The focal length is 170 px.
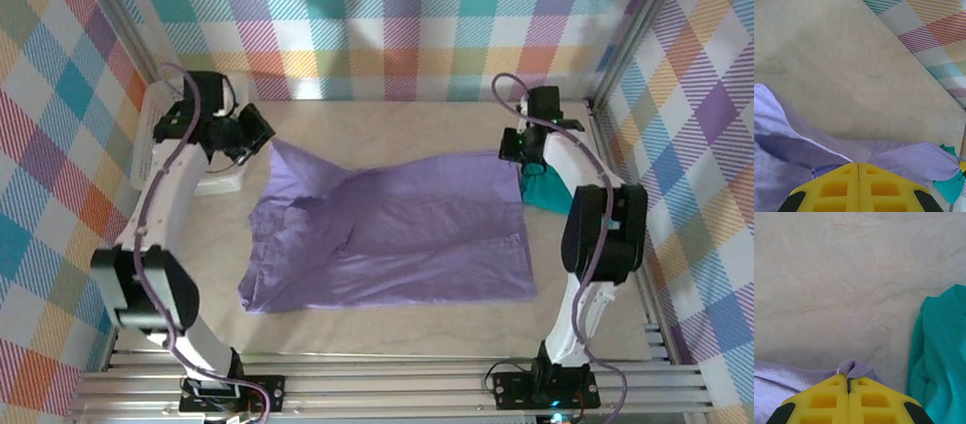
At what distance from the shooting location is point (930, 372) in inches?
5.98

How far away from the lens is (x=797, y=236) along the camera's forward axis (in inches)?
8.36

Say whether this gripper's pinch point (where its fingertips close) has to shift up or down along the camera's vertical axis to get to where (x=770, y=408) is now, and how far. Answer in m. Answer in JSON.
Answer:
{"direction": "down", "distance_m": 0.067}

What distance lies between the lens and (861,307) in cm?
19.6

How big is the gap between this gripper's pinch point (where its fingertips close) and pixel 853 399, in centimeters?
2.7

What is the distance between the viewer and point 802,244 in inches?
8.29

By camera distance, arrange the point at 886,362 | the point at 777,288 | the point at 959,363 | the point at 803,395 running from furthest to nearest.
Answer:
the point at 777,288 > the point at 886,362 > the point at 959,363 > the point at 803,395

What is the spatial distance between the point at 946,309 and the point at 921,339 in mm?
41

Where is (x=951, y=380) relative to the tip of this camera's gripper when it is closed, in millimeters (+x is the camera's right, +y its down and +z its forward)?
(78, 14, 50)

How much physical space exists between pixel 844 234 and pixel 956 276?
0.13 m

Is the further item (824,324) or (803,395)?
(824,324)

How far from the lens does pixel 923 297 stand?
0.625ft

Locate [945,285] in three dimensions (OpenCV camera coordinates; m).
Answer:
(0.089, -0.035, 0.189)

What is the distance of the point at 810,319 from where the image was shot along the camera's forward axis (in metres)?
0.20

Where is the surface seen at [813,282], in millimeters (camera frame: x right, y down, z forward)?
(-56, -42, 204)

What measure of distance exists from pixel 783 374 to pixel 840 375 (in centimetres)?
10.5

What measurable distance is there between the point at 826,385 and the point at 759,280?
0.630ft

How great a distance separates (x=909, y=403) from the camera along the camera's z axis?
0.211 feet

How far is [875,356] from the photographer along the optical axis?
189 mm

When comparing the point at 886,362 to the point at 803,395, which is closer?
the point at 803,395

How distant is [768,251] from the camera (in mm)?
214

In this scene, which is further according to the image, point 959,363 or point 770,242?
point 770,242

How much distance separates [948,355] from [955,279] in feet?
0.29

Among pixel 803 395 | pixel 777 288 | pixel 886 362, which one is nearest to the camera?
pixel 803 395

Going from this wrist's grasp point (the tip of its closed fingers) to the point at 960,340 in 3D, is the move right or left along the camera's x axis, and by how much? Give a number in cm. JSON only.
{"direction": "right", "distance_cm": 8.4}

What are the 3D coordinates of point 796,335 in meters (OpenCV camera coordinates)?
(-0.075, 0.021, 0.199)

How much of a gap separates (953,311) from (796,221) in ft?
0.68
